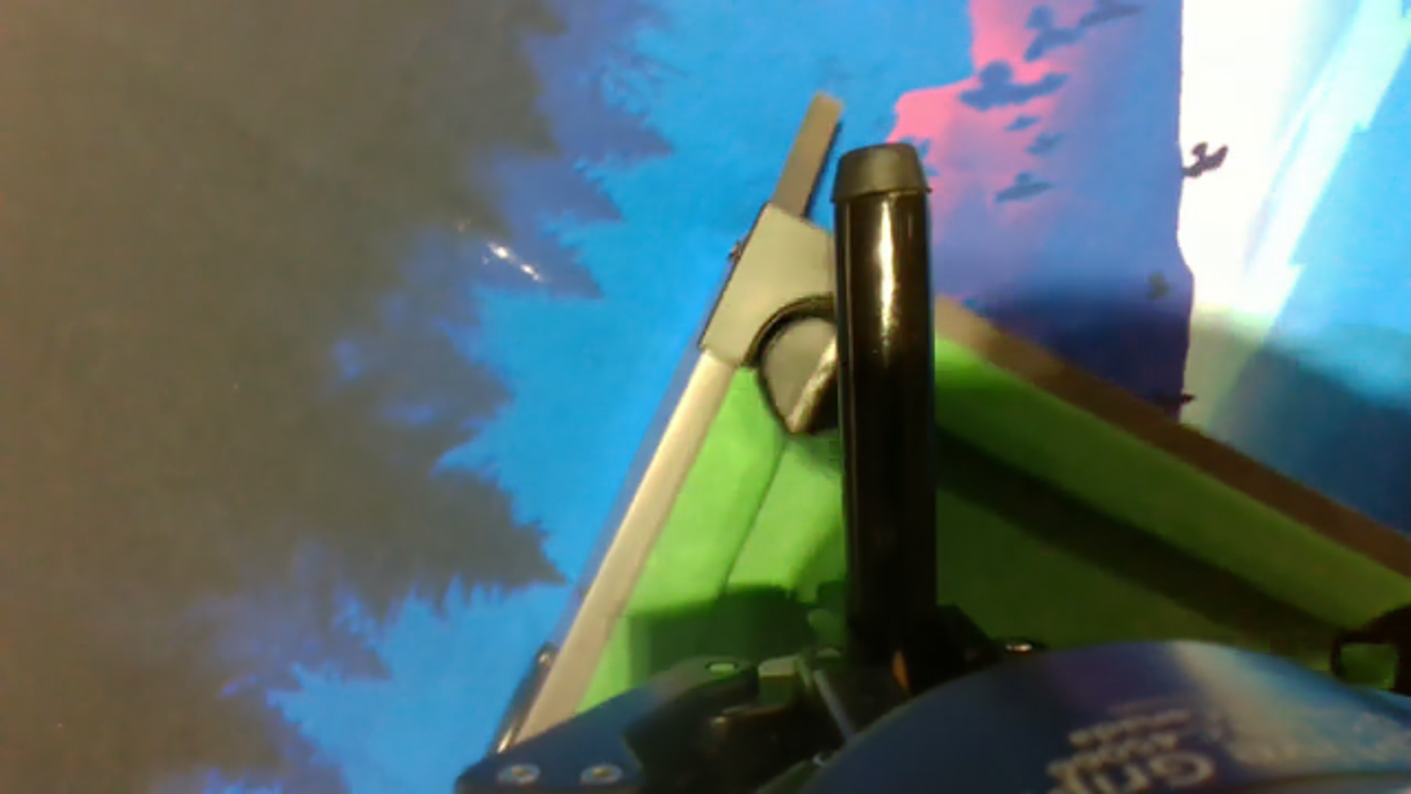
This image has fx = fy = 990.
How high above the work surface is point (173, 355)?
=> It's 0 millimeters up.
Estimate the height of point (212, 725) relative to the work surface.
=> Its height is 0 millimeters.
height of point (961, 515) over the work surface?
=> It's 56 millimeters up.
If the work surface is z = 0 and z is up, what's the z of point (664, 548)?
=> Its height is 71 millimeters.
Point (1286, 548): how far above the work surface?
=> It's 73 millimeters up.
